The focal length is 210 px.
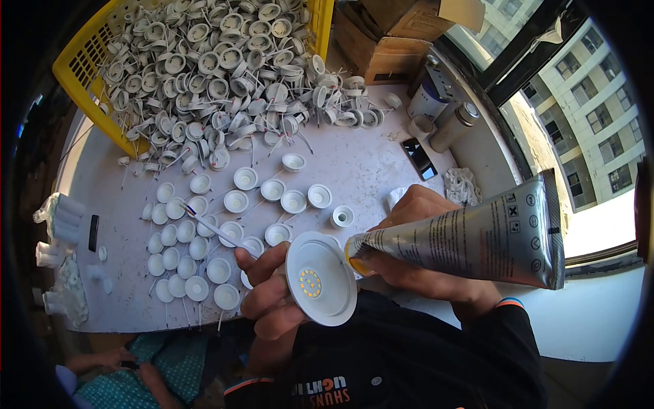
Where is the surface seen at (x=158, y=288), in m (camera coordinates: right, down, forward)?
(-0.541, 0.246, 0.445)

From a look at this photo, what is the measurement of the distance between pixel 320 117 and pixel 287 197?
30.1 centimetres

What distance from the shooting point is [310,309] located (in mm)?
116

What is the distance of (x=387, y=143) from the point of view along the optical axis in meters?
0.700

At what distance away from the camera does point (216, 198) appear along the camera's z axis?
57.6 centimetres

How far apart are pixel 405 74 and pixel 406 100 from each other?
0.439 ft

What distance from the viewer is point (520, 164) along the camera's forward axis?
486 mm

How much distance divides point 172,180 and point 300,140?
47.9 cm

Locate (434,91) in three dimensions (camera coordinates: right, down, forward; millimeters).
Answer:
(343, -394, 562)

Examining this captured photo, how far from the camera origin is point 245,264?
147 mm

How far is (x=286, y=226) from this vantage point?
578mm

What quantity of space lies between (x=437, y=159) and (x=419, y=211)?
0.719 metres

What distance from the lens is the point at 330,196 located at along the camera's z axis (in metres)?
0.604

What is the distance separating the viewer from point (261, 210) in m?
0.582

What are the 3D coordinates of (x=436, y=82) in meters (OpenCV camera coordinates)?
(0.359, -0.436, 0.556)

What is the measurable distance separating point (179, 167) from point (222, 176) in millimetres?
187

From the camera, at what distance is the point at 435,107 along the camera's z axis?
0.640 meters

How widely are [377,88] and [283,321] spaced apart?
0.938m
